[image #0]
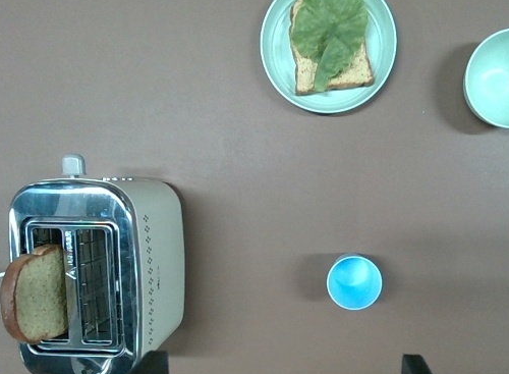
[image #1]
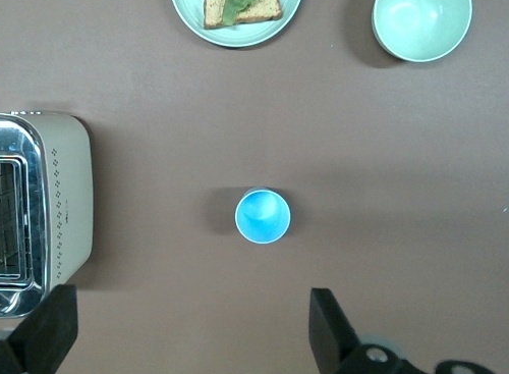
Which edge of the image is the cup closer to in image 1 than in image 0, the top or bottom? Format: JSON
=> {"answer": "top"}
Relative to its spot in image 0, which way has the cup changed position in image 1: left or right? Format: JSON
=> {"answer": "left"}
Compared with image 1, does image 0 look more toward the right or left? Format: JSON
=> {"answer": "left"}
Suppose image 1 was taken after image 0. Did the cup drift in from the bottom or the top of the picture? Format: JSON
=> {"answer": "the bottom"}
